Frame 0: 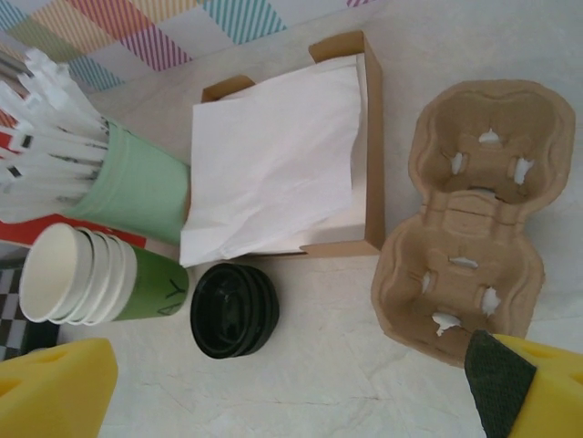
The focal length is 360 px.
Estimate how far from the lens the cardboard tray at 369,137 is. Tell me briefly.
Estimated at 0.315 m.

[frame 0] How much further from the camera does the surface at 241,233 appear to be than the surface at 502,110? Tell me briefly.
Roughly 0.058 m farther from the camera.

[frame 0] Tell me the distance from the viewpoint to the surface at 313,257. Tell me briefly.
0.362 m, roughly.

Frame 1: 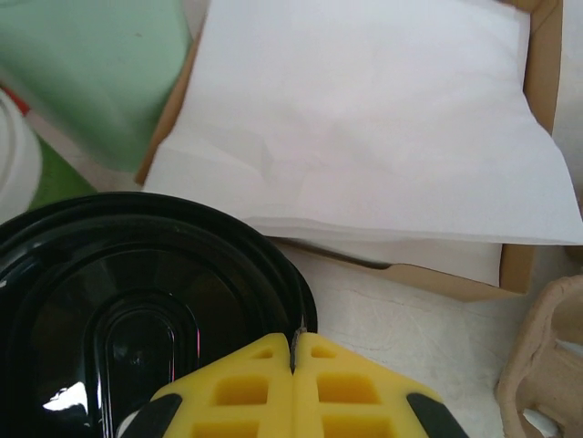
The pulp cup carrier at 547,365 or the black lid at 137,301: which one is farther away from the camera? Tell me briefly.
The pulp cup carrier.

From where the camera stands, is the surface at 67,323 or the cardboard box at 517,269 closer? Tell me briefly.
the surface at 67,323

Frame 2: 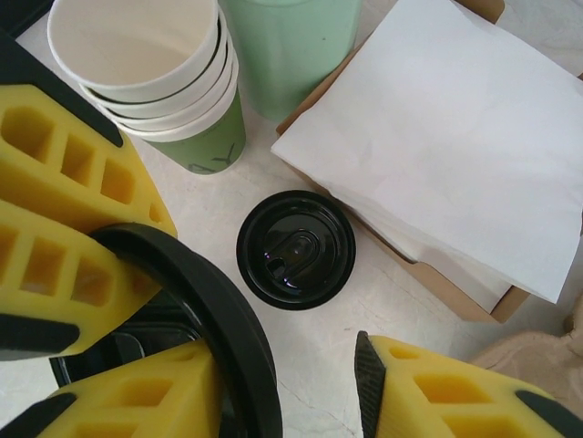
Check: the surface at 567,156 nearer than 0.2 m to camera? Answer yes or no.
No.

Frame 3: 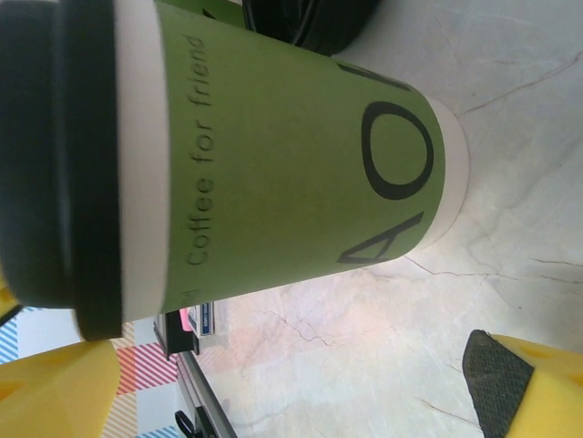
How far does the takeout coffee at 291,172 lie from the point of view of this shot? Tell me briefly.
It's 0.078 m away.

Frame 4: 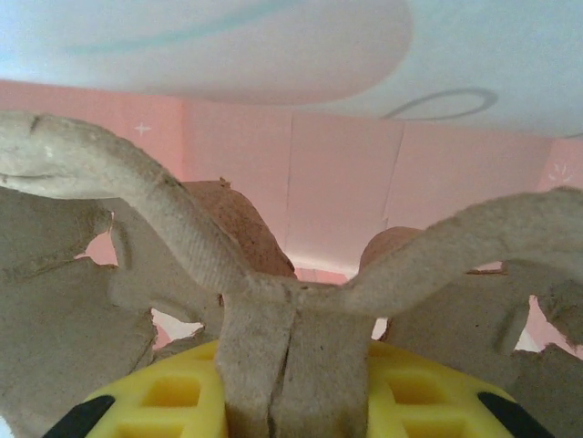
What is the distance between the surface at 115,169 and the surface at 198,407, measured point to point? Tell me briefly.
That's roughly 0.043 m.

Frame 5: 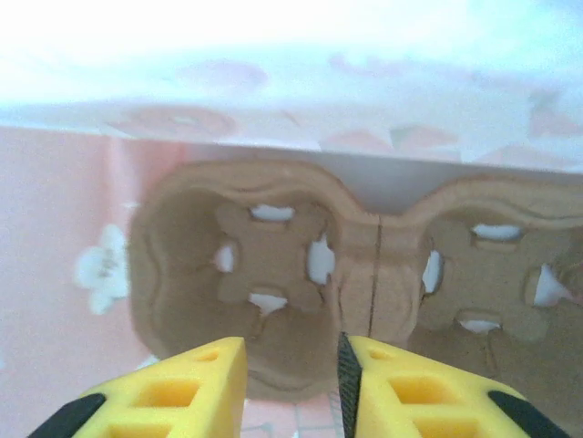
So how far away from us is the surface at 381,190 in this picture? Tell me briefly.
It's 0.175 m away.

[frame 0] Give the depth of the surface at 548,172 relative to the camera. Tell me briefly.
Roughly 0.245 m.

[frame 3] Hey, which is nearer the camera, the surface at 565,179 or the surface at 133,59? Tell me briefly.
That would be the surface at 133,59.

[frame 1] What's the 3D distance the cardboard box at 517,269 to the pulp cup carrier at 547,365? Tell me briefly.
Roughly 0.078 m.

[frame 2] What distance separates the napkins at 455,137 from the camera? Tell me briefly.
About 0.276 m.

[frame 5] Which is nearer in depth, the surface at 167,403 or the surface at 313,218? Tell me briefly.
The nearer one is the surface at 167,403.

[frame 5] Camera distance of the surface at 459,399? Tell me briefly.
About 0.062 m.

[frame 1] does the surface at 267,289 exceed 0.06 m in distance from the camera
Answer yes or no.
Yes.

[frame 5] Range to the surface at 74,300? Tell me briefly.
That's 0.233 m.

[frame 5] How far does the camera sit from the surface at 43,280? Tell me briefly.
I'd say 0.235 m.

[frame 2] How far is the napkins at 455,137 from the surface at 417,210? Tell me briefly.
I'd say 0.084 m.

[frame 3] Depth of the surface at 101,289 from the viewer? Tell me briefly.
Looks like 0.066 m.

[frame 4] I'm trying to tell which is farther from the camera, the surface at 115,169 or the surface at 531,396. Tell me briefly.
The surface at 531,396 is the farther one.

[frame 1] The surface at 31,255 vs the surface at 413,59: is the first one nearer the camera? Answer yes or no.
Yes.

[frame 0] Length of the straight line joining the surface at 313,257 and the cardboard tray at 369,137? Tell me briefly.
My estimate is 0.128 m.

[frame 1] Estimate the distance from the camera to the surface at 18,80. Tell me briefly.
Roughly 0.166 m from the viewpoint.

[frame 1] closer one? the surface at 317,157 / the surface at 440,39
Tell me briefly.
That would be the surface at 317,157.

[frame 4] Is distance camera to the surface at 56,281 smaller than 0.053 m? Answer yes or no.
No.

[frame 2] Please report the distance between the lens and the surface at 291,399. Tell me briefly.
The surface at 291,399 sits about 0.278 m away.

